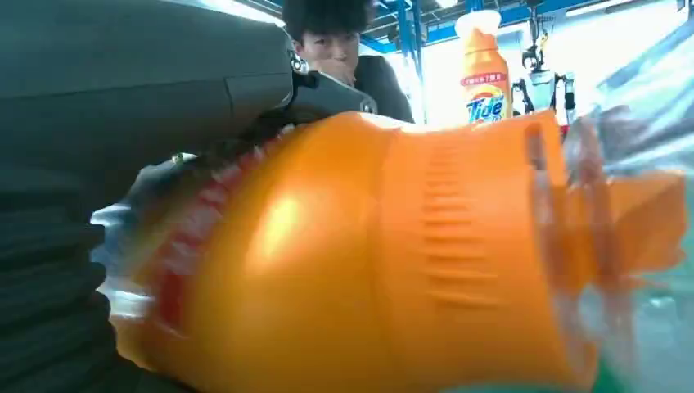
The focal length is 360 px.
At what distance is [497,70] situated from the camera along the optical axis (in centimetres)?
48.7

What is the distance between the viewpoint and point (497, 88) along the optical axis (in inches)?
19.15

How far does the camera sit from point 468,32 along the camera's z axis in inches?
19.73

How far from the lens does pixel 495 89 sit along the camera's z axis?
487 mm
